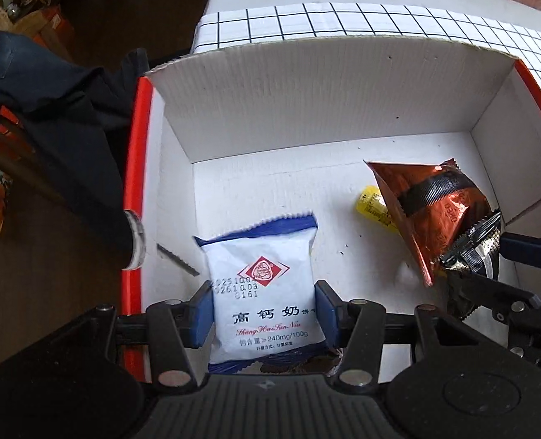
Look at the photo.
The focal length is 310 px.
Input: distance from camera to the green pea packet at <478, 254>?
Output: green pea packet not visible
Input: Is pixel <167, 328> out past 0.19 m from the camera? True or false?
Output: false
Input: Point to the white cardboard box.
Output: <331, 96>
